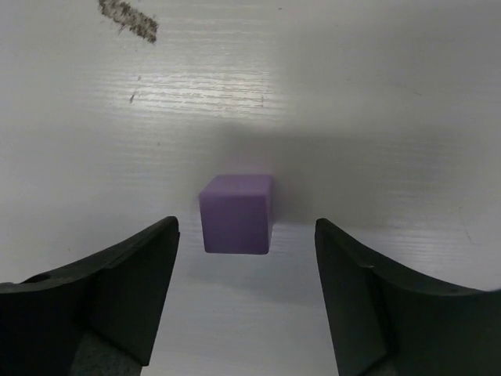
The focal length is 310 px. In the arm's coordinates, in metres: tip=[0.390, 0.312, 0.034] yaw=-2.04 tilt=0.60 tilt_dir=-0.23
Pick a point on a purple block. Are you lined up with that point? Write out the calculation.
Purple block: at (236, 201)
Where the gripper would land if lowered straight down: (245, 225)
Error right in the picture: about 0.000 m
Error up in the picture: about 0.019 m
Picture right, in the arm's axes = (cos(yaw), sin(yaw)) = (cos(-2.04), sin(-2.04)) = (-0.452, -0.892)
Picture up, in the arm's axes = (-sin(yaw), cos(yaw)) = (0.892, -0.452)
Move = error right * picture right + error up * picture up = 0.000 * (-0.452, -0.892) + 0.019 * (0.892, -0.452) = (0.017, -0.009) m
Target = tip + move = (0.390, 0.312) + (0.017, -0.009) = (0.407, 0.303) m
Length of the move = sqrt(0.017^2 + (-0.009)^2) = 0.019 m
Lined up (within 0.02 m)? 0.019 < 0.02, so yes
